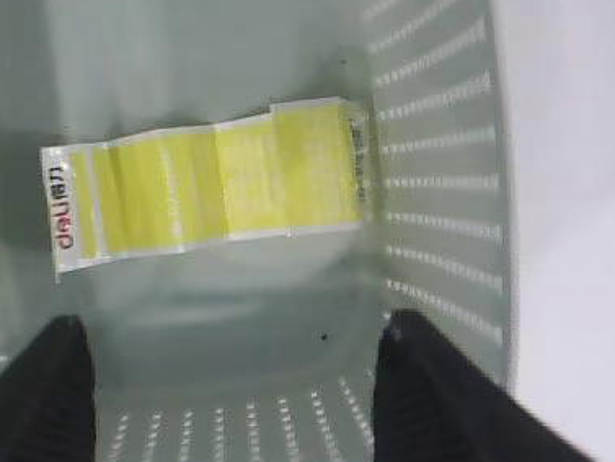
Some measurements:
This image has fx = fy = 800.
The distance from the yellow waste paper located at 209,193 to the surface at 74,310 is 6 cm.
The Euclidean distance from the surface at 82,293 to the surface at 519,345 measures 14 cm.
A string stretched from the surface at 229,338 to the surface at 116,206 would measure 6 cm.
